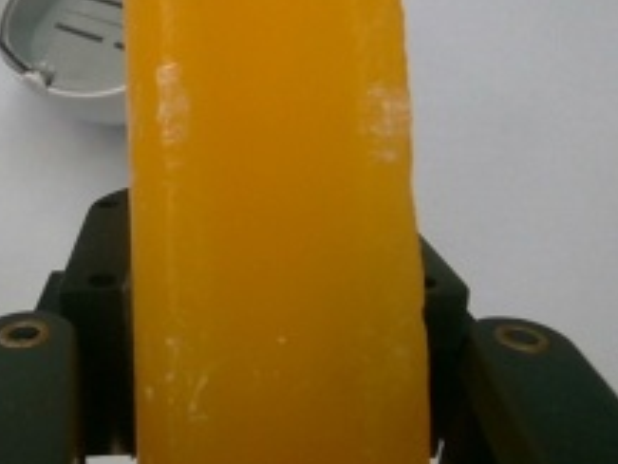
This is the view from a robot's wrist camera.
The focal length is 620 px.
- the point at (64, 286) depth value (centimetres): 8
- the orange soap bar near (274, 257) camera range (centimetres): 7
